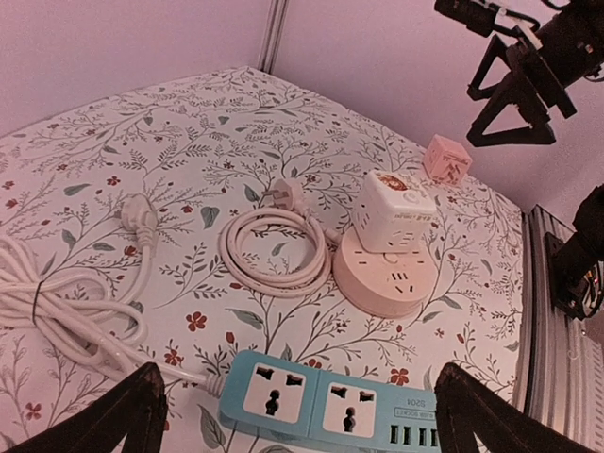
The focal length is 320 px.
### In a mirror-image copy of this photo, is the white cube socket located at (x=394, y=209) to the left or right of the teal power strip?
left

### When laying out callouts, which side of the white cube socket, right or left, is farther from the gripper?
right

### If a gradient fades the image to black at its top edge, which of the teal power strip or the white cube socket would be dimmed more?
the white cube socket

